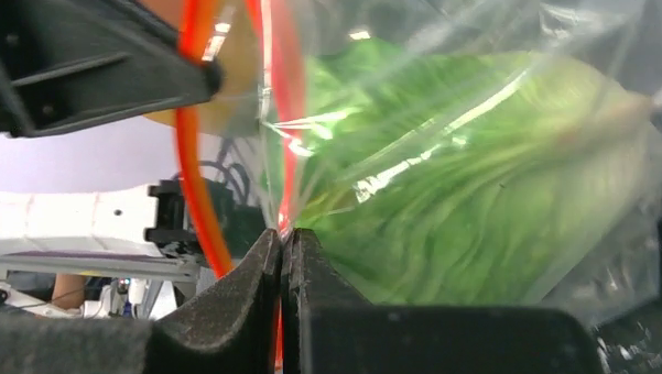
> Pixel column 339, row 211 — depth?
The camera is 0.155 metres from pixel column 339, row 211.
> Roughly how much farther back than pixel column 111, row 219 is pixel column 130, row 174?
0.312 metres farther.
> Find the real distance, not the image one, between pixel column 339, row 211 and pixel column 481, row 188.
About 0.055 metres.
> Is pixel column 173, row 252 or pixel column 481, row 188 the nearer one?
Pixel column 481, row 188 is in front.
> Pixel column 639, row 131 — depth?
Around 0.209 metres.
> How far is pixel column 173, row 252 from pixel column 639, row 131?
Approximately 0.405 metres.
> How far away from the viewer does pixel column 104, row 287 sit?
1.437 metres.
